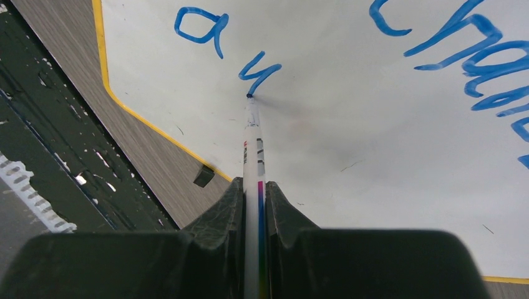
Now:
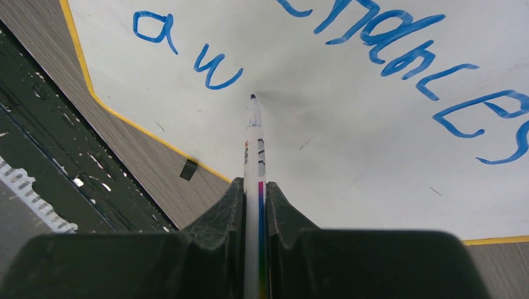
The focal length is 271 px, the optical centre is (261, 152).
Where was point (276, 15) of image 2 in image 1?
[359, 29]
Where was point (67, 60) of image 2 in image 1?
[79, 48]
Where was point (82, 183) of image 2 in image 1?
[84, 181]
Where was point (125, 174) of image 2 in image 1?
[132, 175]
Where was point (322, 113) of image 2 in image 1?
[380, 138]
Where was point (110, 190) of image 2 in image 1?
[115, 190]
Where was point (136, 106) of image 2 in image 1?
[156, 106]
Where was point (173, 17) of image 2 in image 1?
[228, 18]
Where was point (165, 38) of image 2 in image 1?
[212, 39]
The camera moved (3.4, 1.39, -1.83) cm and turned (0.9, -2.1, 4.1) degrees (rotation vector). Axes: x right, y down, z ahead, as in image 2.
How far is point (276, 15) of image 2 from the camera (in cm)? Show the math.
In image 1: (359, 29)
Lens distortion: small
Corrected for the turn = (359, 29) rotated by (-0.9, 2.1, -4.1) degrees = (361, 25)
Disparity in x = 361 − 276 = 85 px
Pixels from centre = 361 − 261 = 100 px
Depth = (focal length × move right − pixels from centre × move ahead) ÷ disparity = (271 × 3.4 − 100 × (-1.83)) ÷ 85 = (921.4 − (-183)) ÷ 85 = 1104.4 ÷ 85 = 13.0 cm
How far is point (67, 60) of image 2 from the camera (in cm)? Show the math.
In image 1: (79, 48)
Lens distortion: small
Corrected for the turn = (79, 48) rotated by (-0.9, 2.1, -4.1) degrees = (87, 68)
Disparity in x = 87 − 67 = 20 px
Pixels from centre = 87 − 261 = -174 px
Depth = (focal length × move right − pixels from centre × move ahead) ÷ disparity = (271 × 3.4 − (-174) × (-1.83)) ÷ 20 = (921.4 − 318.42) ÷ 20 = 602.98 ÷ 20 = 30.1 cm
